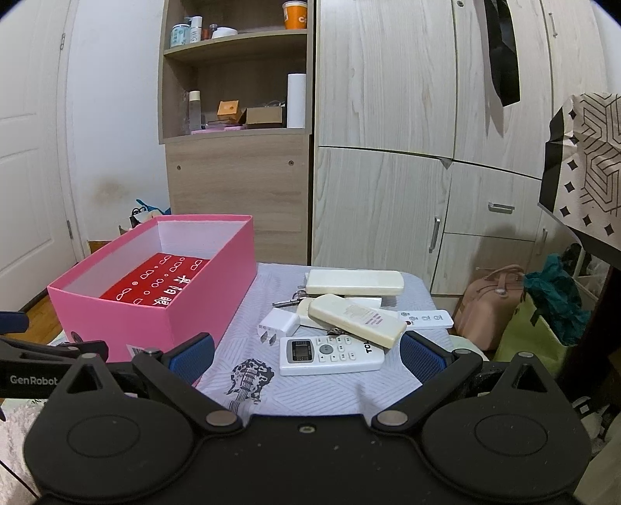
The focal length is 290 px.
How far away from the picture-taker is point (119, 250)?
15.49 inches

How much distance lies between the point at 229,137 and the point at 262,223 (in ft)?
0.900

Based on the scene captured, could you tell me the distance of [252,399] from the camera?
27.1cm

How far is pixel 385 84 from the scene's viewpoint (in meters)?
0.616

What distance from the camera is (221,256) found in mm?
343

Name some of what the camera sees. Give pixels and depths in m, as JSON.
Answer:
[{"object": "bigger cream remote", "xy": [354, 282], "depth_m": 0.404}, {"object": "thin white remote", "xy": [427, 319], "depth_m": 0.387}, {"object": "white plug", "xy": [278, 324], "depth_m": 0.356}]

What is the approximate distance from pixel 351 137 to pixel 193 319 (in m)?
0.615

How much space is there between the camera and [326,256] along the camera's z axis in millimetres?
840

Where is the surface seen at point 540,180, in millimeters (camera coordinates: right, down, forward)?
(752, -285, 666)

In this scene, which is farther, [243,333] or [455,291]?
[455,291]

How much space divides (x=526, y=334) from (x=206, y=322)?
68.5cm

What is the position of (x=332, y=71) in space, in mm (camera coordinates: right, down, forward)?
(68, -508, 614)

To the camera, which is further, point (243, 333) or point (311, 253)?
point (311, 253)

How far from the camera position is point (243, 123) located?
2.781 feet

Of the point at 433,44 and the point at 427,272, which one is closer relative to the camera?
the point at 433,44

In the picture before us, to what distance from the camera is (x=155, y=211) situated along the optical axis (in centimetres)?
115.5

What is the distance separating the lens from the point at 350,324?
13.05 inches

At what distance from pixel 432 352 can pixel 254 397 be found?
22.7 cm
